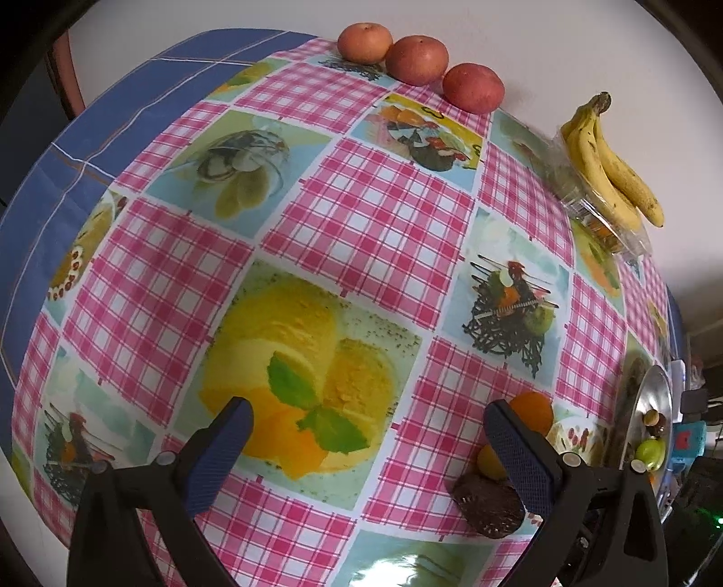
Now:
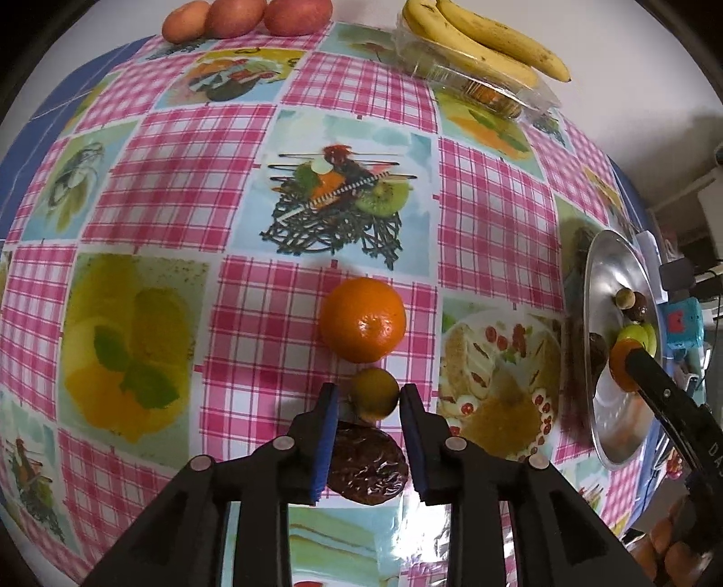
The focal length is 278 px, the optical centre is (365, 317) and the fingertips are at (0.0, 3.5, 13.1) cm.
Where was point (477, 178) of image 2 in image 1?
[589, 313]
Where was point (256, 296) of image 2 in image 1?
[453, 378]
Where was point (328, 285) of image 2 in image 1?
[499, 381]
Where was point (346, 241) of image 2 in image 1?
[513, 349]
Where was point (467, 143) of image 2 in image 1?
[587, 280]
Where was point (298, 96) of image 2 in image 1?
[490, 197]
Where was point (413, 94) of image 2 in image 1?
[559, 221]
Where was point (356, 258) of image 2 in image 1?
[517, 365]
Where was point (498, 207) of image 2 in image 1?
[595, 339]
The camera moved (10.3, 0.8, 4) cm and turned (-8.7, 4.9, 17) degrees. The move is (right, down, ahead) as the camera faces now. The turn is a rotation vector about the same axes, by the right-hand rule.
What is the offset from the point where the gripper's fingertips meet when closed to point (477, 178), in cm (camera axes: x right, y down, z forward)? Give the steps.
Same point in image 1: (589, 313)
Lens distortion: too large to triangulate
Estimated depth ≈ 18.1 cm
Right of the camera ≈ 8.5 cm
Down from the camera ≈ -10.7 cm
Offset = (right, down, depth) − fingertips = (8.5, -10.7, 18.1) − (0.0, 3.5, 13.1) = (8.5, -14.2, 5.0) cm
Between the fingers? no
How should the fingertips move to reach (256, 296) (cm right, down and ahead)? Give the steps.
Same point in image 1: (453, 378)
Lens distortion: small
Without the rotation = (453, 378) rotated by (8.7, -4.9, -17) degrees = (434, 311)
Parallax in x = 434 − 256 = 178 px
Pixels from centre = 434 − 365 = 69 px
Depth = (focal length × move right − pixels from centre × move ahead) / parallax = (278 × 10.3 − 69 × 4) / 178 = (2863.4 − 276) / 178 = 2587.4 / 178 = 14.5 cm
Right of the camera ≈ -6.0 cm
Down from the camera ≈ -1.1 cm
Offset = (right, down, depth) − fingertips = (-6.0, -1.1, 14.5) − (0.0, 3.5, 13.1) = (-6.0, -4.6, 1.4) cm
Between the fingers? no
